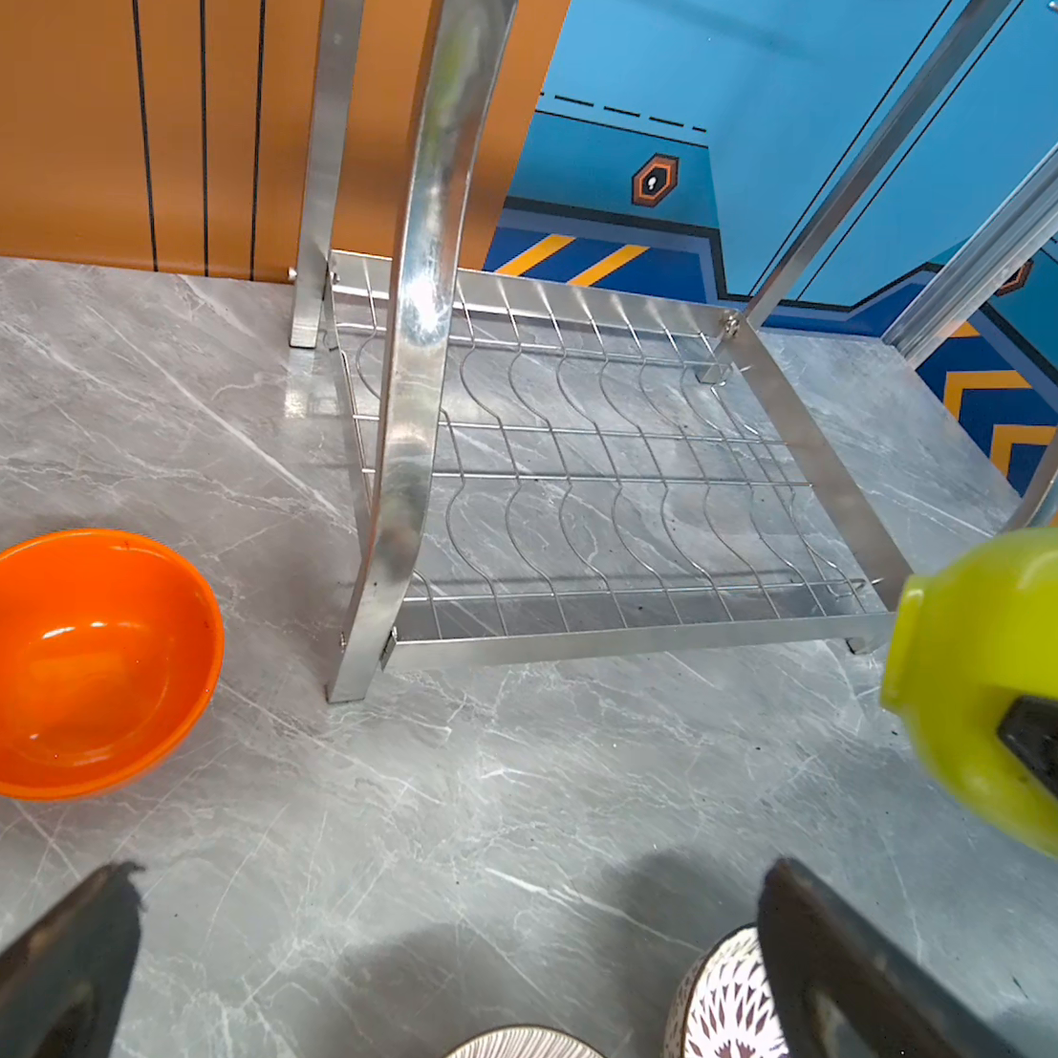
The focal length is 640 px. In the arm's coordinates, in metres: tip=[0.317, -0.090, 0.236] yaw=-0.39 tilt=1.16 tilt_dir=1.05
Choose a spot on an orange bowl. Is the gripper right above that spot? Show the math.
Orange bowl: pixel (68, 656)
Going straight down, the gripper lands at: (298, 1013)
Offset right in the image ≈ -0.122 m
Offset up in the image ≈ 0.120 m
Image right, in the arm's axes = (cos(yaw), sin(yaw)) = (cos(-0.39), sin(-0.39)) = (0.925, -0.380)
Image up, in the arm's axes = (-sin(yaw), cos(yaw)) = (0.380, 0.925)
Move = offset right × image right + offset up × image up = -0.122 × (0.925, -0.380) + 0.120 × (0.380, 0.925) = (-0.067, 0.157) m
New position = tip + move = (0.317, -0.090) + (-0.067, 0.157) = (0.250, 0.067) m
Length of the move = √((-0.067)² + 0.157²) = 0.171 m
Lined up (within 0.02 m)? 0.171 ≥ 0.02, so no
